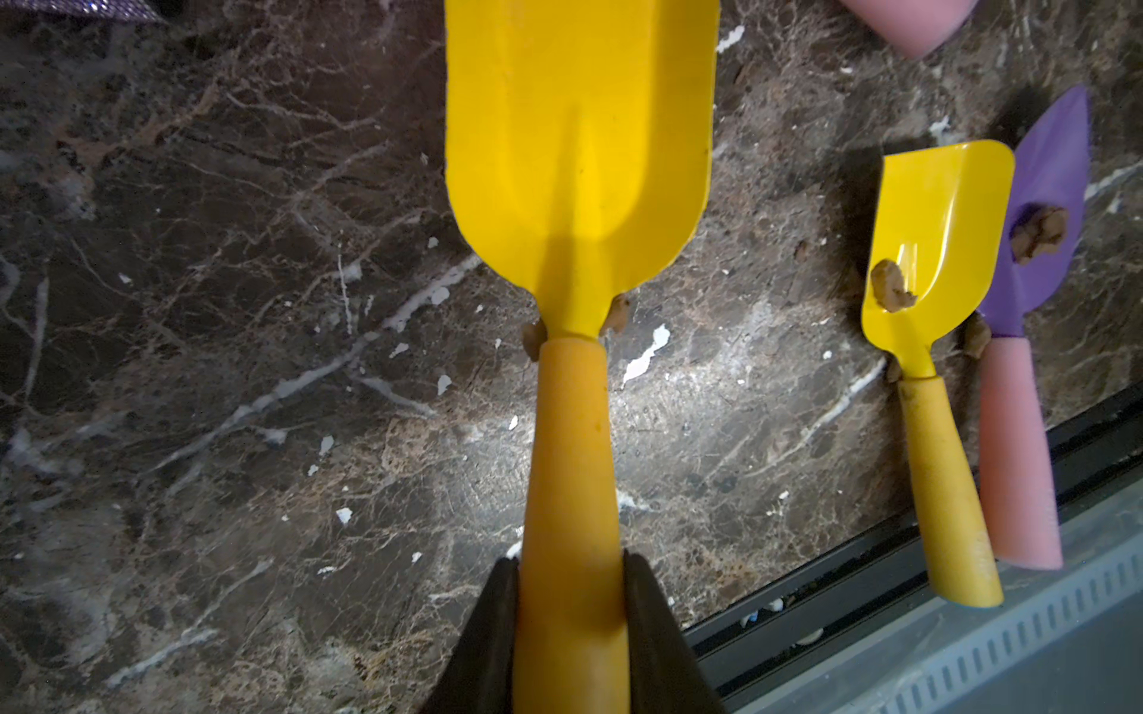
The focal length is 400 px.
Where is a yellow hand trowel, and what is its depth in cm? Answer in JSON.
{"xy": [942, 204], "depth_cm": 19.0}
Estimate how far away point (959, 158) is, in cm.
18.3
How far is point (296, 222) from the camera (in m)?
0.159
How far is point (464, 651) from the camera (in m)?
0.062
